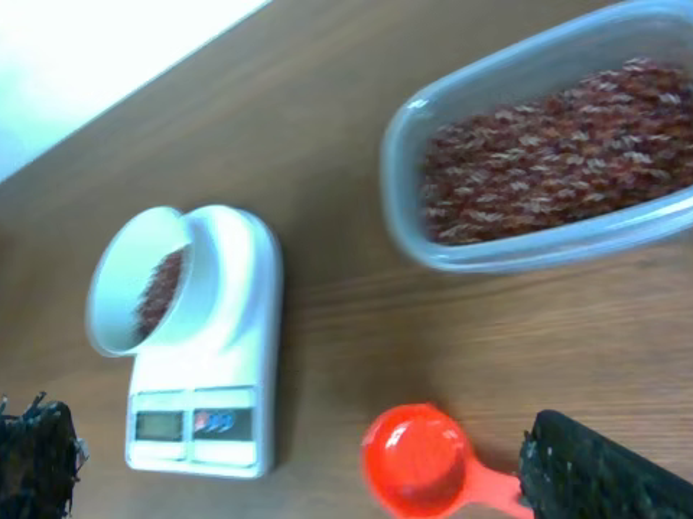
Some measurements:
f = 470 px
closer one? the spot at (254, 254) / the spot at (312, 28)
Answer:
The spot at (254, 254).
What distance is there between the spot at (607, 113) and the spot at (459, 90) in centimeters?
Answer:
7.6 centimeters.
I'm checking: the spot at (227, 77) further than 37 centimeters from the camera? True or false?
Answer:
True.
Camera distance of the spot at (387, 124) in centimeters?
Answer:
38.8 centimeters.
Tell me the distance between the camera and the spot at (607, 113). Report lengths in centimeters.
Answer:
25.4 centimeters.
